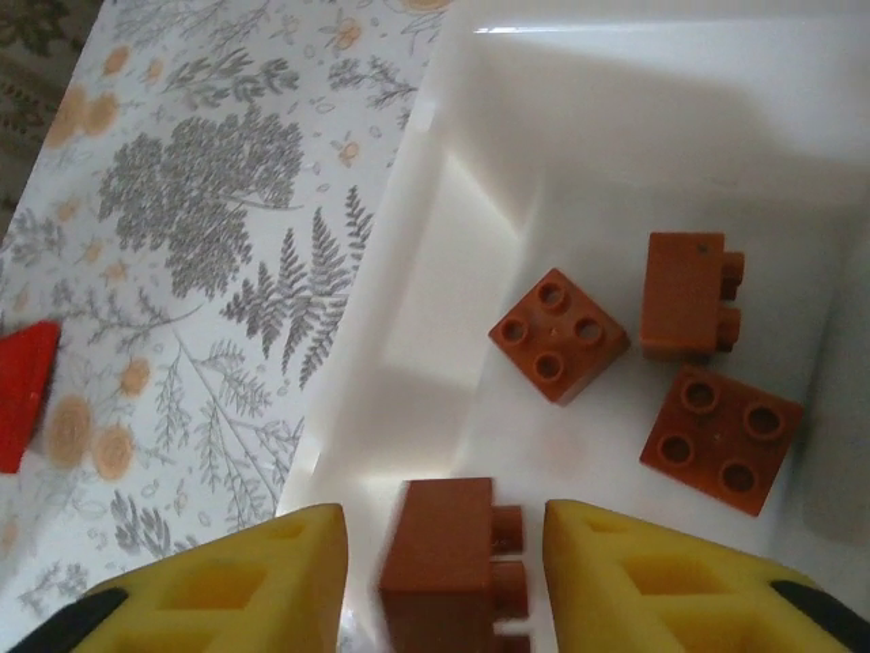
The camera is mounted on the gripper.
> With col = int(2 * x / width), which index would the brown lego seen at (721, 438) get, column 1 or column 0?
Column 1.
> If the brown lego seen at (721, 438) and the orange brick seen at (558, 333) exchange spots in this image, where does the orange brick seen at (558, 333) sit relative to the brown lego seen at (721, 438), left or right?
Right.
